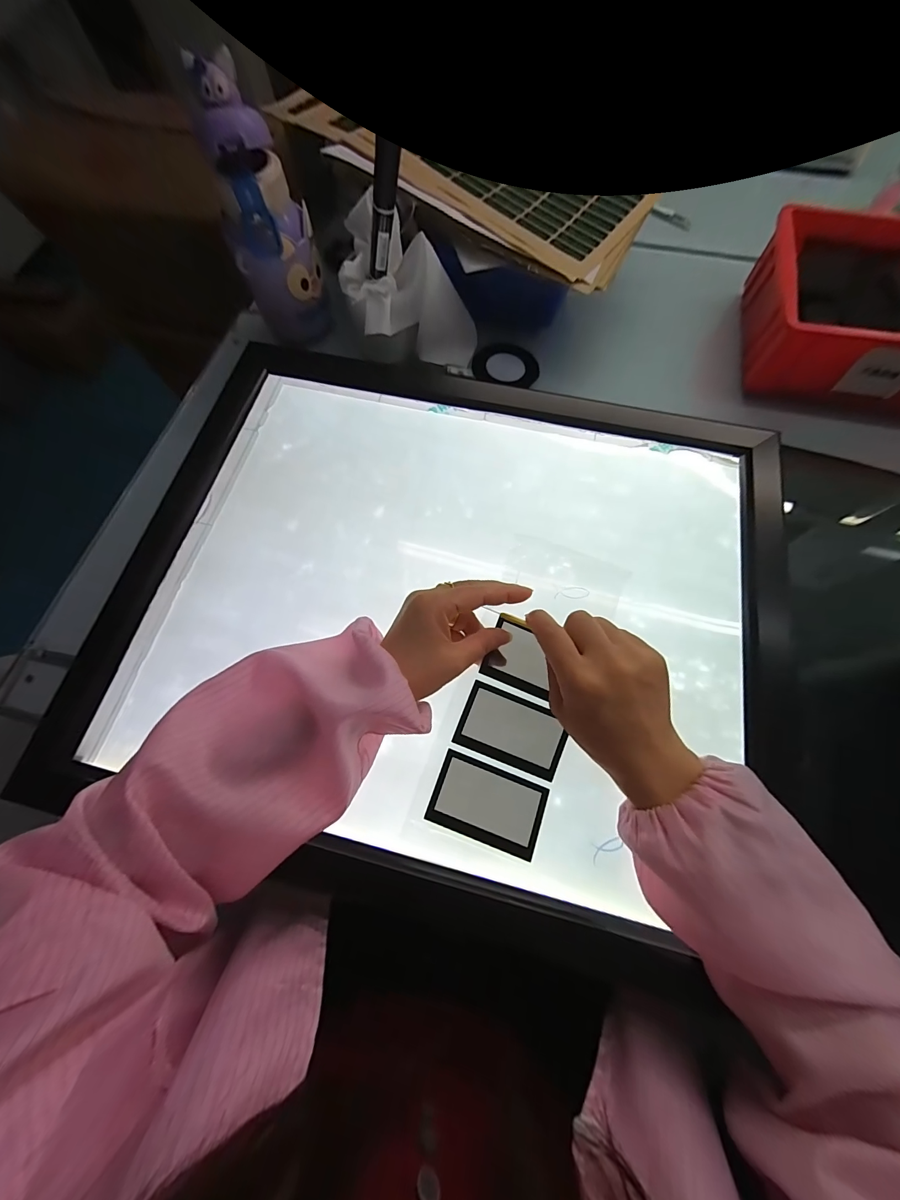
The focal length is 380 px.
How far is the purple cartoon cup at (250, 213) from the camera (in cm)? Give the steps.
Opposite edges: (221, 44), (298, 345)
Real span ≈ 32.8 cm
Apparent span = sqrt((298 - 221)^2 + (345 - 44)^2) = 311 px
Distance from the camera = focal length * real span / apparent span = 380 * 32.8 / 311 = 40.1 cm
